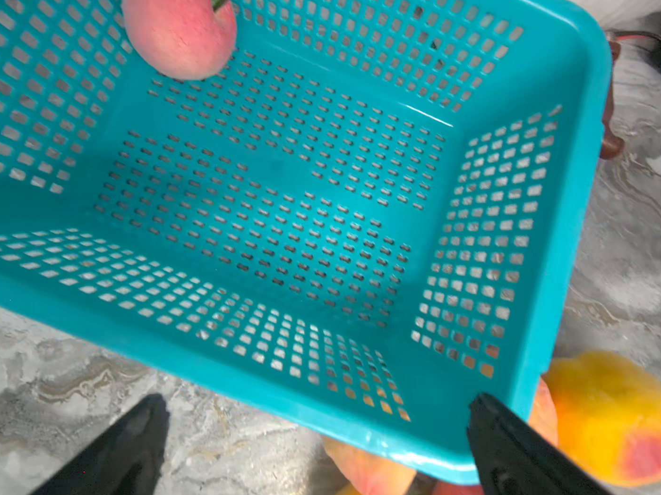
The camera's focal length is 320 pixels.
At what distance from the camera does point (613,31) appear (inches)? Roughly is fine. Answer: Its depth is about 12 in.
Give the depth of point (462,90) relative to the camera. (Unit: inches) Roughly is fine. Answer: Looks like 10 in.
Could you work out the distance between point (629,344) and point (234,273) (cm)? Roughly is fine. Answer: I get 35 cm.
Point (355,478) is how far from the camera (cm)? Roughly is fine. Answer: Somewhere near 20 cm.
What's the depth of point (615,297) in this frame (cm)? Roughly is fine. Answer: Roughly 30 cm.
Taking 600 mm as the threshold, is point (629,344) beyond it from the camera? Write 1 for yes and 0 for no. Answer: 0
